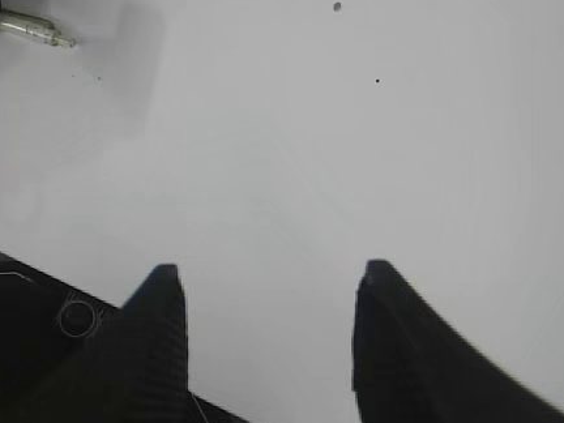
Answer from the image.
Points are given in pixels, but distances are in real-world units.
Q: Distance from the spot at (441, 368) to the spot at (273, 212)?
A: Roughly 32cm
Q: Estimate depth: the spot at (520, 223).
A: Roughly 40cm
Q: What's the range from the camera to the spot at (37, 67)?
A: Roughly 41cm
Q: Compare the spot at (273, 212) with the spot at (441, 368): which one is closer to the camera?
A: The spot at (441, 368)
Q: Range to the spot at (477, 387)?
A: Roughly 8cm
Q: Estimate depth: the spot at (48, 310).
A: Roughly 106cm
